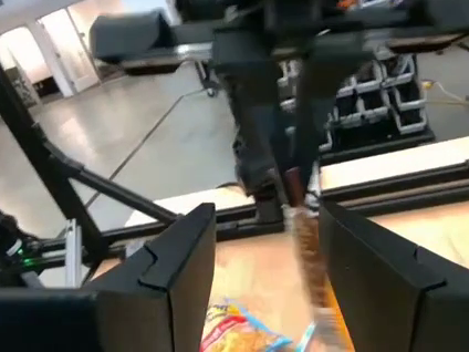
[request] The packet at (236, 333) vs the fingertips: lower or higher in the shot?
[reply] lower
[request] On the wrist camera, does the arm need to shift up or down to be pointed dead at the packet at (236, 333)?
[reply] down
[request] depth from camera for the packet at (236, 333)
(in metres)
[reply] 0.407
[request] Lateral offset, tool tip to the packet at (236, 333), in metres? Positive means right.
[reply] -0.006
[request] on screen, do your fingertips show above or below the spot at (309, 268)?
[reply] above
